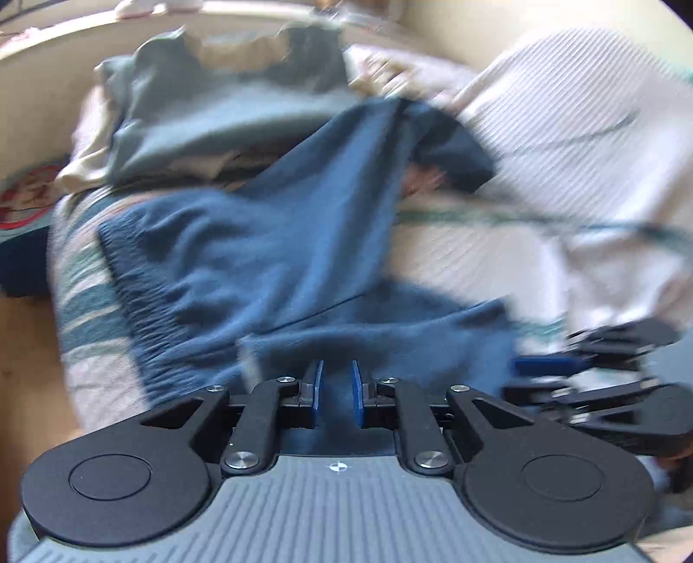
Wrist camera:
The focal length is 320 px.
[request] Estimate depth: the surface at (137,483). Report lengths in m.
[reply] About 0.045 m
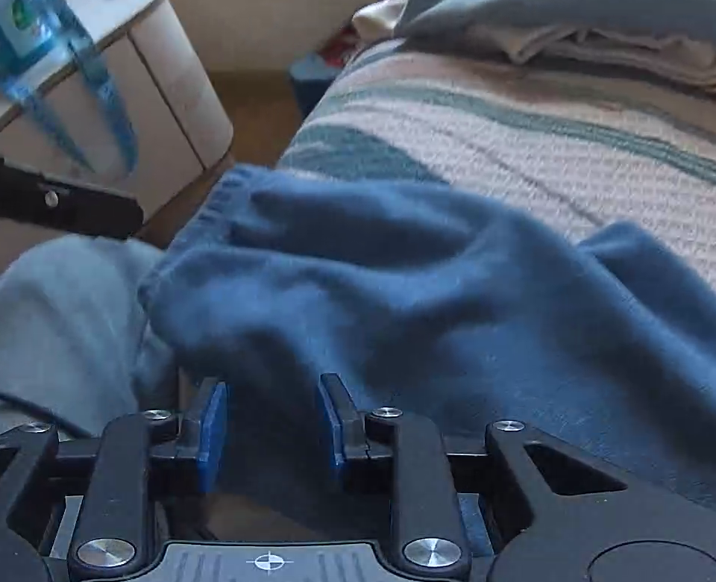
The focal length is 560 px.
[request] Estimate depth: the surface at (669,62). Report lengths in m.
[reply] About 0.303 m
